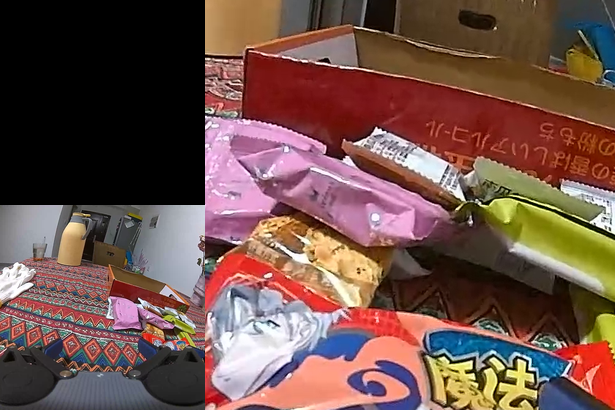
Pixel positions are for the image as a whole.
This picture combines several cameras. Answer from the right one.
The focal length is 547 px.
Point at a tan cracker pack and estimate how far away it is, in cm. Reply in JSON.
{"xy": [318, 256], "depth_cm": 19.6}
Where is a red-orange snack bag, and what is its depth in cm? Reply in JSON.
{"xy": [362, 391], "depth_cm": 12.4}
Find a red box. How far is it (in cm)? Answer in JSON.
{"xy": [472, 121], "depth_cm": 29.3}
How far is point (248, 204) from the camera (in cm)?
23.7
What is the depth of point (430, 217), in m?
0.194
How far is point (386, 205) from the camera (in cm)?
19.3
